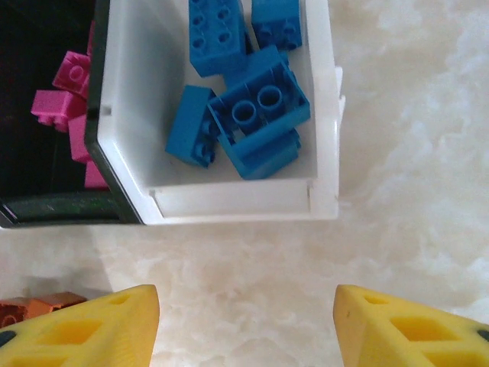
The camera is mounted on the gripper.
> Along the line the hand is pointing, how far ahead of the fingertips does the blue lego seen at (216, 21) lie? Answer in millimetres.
137 millimetres
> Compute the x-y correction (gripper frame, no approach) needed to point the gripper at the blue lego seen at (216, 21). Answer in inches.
left: 0.7 inches, up: 3.3 inches
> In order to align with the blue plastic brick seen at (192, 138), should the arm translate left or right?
left
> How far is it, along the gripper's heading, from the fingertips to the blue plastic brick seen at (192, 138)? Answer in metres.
0.118 metres
